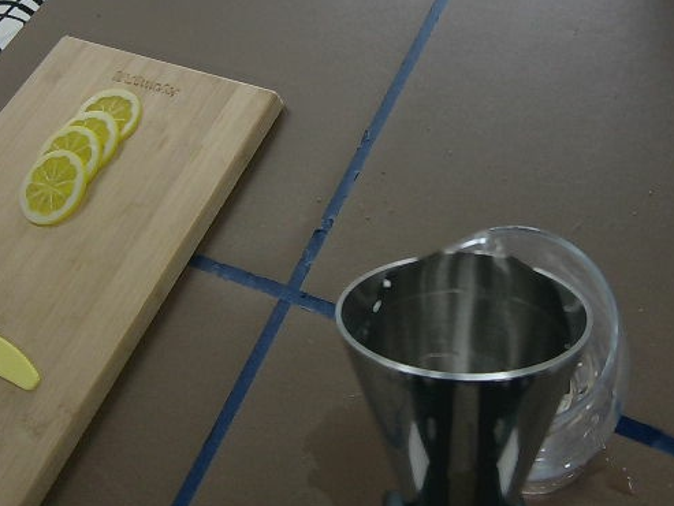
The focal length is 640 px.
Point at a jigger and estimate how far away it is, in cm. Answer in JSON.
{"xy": [468, 412], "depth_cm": 17.0}
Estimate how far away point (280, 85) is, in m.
0.523
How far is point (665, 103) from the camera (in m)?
0.445
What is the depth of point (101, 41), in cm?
59.3
